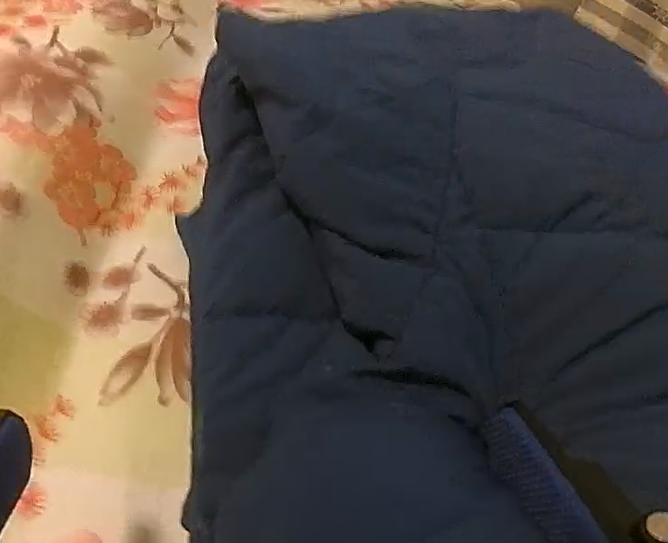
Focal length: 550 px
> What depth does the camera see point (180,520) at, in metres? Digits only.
0.155
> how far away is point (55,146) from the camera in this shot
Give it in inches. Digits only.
9.0
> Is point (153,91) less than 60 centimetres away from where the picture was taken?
yes
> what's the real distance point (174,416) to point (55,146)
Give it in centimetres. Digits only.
13.9
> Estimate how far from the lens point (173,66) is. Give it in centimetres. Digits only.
33.4
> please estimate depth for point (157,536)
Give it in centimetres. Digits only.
15.0
